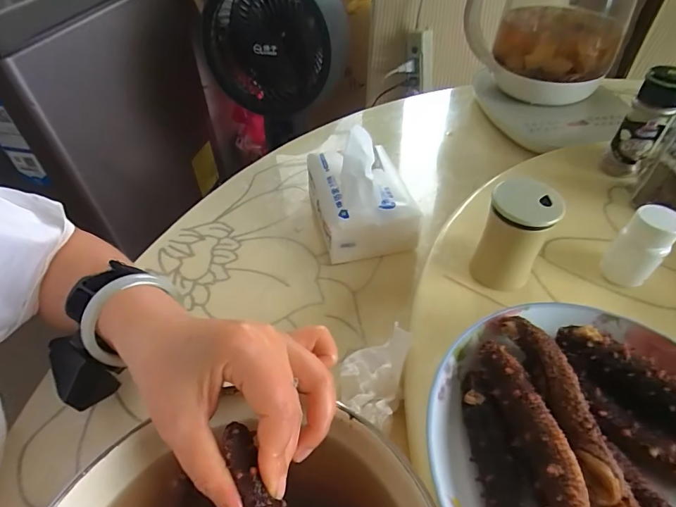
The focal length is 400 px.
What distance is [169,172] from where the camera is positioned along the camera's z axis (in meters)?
1.198

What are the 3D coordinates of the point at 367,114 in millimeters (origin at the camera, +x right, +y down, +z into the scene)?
(46, -216, 620)

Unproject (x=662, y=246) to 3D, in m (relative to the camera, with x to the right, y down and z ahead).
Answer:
(0.246, -0.005, 0.303)

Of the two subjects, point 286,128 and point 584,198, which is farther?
point 286,128

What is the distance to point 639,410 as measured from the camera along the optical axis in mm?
233

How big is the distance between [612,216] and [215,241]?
408mm

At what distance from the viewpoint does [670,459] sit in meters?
0.218

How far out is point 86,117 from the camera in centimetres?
113.1

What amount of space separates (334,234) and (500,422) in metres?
0.215

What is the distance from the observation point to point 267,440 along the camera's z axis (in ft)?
0.628

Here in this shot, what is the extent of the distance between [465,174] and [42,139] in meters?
0.696

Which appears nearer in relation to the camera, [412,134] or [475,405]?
[475,405]

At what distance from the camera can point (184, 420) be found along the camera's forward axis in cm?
19.9

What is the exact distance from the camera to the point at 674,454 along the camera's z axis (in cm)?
21.9

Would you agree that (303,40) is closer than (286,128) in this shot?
Yes

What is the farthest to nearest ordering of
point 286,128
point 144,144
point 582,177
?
point 144,144
point 286,128
point 582,177

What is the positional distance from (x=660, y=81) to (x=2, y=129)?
92.2 cm

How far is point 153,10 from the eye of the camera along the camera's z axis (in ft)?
3.115

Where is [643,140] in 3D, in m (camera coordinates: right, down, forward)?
(0.309, -0.114, 0.405)

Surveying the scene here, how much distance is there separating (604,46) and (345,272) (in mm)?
433

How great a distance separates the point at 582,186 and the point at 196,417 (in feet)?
1.415

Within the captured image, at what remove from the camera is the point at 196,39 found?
96.2 centimetres

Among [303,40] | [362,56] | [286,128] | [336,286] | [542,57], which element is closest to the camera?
[336,286]
